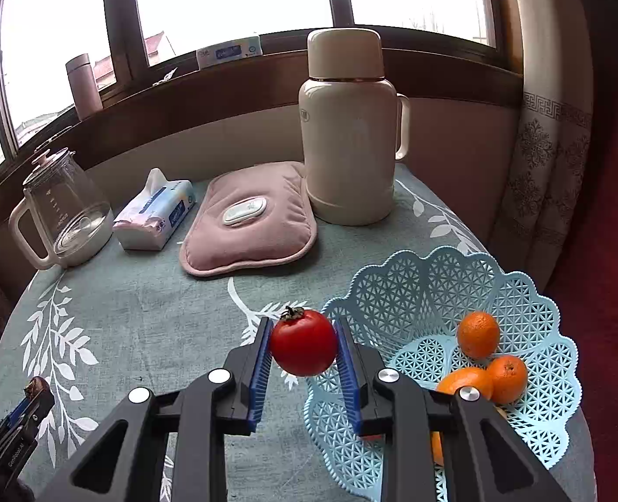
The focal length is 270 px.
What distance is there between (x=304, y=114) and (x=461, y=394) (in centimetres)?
30.7

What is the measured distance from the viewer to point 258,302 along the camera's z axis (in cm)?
25.9

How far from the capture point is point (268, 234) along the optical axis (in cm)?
29.1

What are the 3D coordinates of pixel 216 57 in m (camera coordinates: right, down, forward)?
(-0.171, -0.372, 0.392)

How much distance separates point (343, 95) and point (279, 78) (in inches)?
10.85

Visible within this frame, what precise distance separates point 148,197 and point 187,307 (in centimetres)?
22.2

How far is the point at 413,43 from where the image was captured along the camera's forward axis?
1.656 ft

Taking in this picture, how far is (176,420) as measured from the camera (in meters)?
0.06

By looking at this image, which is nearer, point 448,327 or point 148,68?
point 448,327

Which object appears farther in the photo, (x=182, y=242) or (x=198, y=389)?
(x=182, y=242)

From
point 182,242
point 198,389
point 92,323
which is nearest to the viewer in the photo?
point 198,389

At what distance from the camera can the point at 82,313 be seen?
260mm

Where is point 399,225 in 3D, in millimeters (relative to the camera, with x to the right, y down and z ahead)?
(119, -34, 339)

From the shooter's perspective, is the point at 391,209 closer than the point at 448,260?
No

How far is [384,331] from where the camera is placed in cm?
21.3

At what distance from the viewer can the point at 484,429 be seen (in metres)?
0.05

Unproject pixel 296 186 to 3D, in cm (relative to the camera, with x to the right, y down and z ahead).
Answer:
(-1.7, -8.9, 36.4)

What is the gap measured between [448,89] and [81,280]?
0.84m

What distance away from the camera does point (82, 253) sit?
344 mm

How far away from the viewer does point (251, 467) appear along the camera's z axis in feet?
0.48

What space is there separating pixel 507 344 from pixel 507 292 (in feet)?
0.15

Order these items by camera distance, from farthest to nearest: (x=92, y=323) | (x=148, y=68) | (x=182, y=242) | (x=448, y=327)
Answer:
(x=148, y=68) → (x=182, y=242) → (x=92, y=323) → (x=448, y=327)

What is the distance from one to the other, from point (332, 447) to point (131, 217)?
1.257 feet
